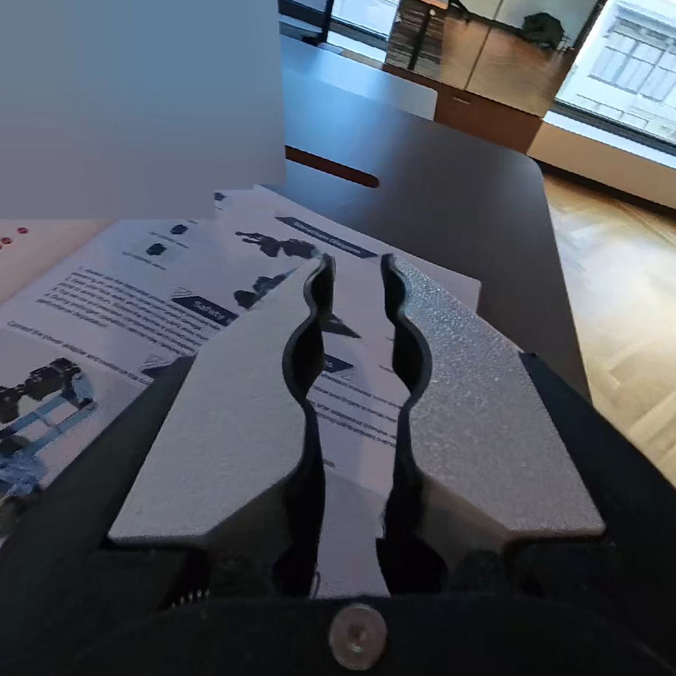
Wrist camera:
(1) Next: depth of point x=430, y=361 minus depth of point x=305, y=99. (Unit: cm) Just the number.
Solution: -35.3
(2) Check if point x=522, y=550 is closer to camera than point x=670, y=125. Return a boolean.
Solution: true
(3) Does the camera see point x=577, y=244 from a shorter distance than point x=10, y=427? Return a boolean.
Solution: false
